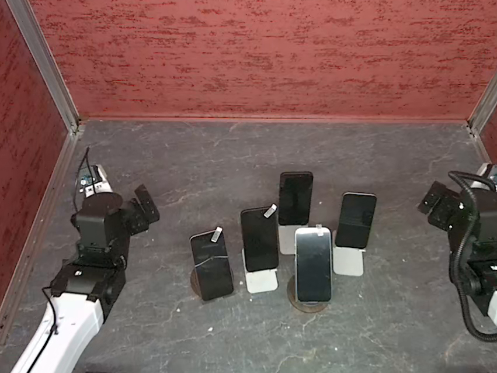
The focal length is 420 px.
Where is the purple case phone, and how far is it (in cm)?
(209, 256), 85.4 cm
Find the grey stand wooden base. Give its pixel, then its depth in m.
(304, 307), 0.887 m
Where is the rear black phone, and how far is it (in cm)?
(295, 190), 109.6 cm
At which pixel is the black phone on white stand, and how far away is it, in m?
(262, 220), 0.846 m
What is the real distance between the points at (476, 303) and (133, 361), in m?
0.628
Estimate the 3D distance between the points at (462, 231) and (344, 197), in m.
0.274
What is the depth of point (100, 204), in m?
0.613
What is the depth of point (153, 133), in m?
1.212
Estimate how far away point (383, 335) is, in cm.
85.8
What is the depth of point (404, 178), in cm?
112.0
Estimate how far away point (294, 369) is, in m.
0.814
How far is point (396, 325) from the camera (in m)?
0.869
